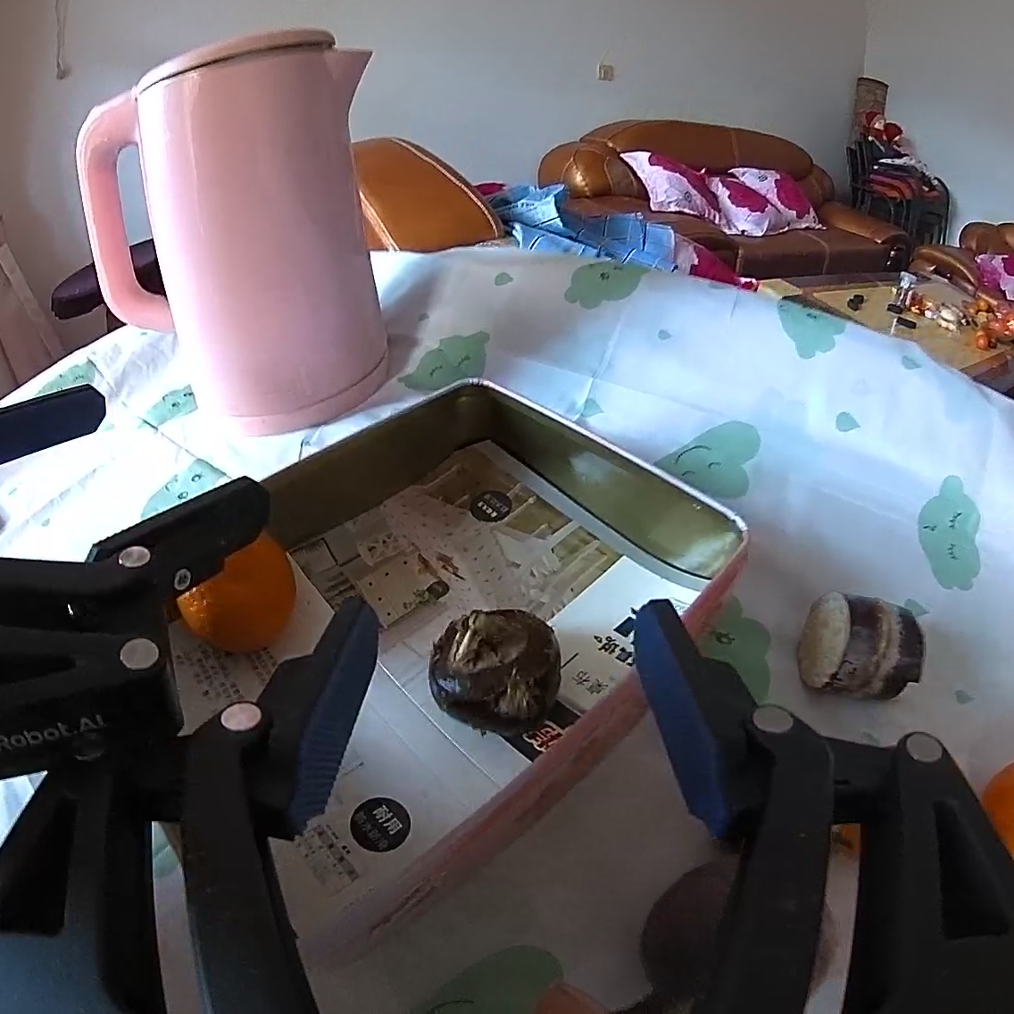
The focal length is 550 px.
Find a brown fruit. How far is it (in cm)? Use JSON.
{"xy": [496, 661], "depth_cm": 16.1}
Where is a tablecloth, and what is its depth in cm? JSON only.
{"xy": [807, 388], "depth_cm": 27.3}
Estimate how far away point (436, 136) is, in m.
2.14
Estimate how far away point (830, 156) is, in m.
3.00
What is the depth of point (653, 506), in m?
0.21
